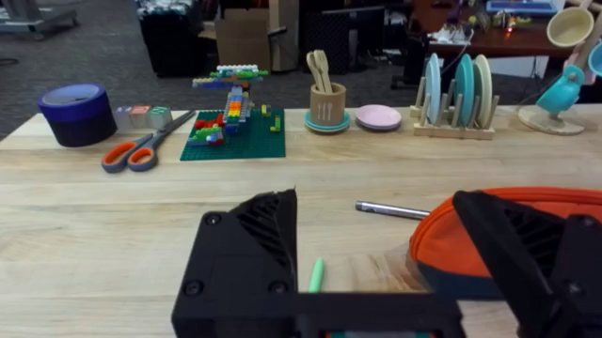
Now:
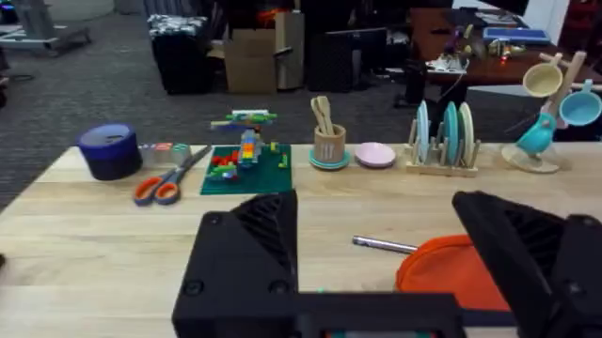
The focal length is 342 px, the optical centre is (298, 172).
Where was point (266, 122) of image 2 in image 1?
[256, 79]
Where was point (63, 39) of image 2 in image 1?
[49, 22]
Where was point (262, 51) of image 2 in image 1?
[256, 31]
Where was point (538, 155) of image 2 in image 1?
[559, 116]
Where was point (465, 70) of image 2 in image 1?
[469, 41]
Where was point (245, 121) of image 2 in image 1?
[232, 77]
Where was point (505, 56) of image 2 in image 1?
[510, 28]
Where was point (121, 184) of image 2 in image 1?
[90, 150]
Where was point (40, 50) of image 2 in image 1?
[25, 33]
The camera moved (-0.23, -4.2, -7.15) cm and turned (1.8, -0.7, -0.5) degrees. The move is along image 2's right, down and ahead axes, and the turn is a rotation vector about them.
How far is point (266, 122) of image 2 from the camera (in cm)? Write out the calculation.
In image 1: (256, 79)
Lens distortion: small
Corrected for the turn = (256, 79) rotated by (-1.8, 0.7, 0.5) degrees = (261, 90)
Shift in y = 90 - 122 = -32 px
Pixels from centre = 90 - 172 = -82 px
Depth = (focal length × move down - pixels from centre × move ahead) / shift = (342 × (-4.2) - (-82) × (-7.15)) / (-32) = (-1436.4 - 586.3) / (-32) = -2022.7 / (-32) = 63.2 cm
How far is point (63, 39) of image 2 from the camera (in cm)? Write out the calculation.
In image 1: (49, 22)
Lens distortion: small
Corrected for the turn = (49, 22) rotated by (-1.8, 0.7, 0.5) degrees = (60, 34)
Shift in y = 34 - 39 = -5 px, too small to triangulate
Estimated depth ≈ 454.5 cm
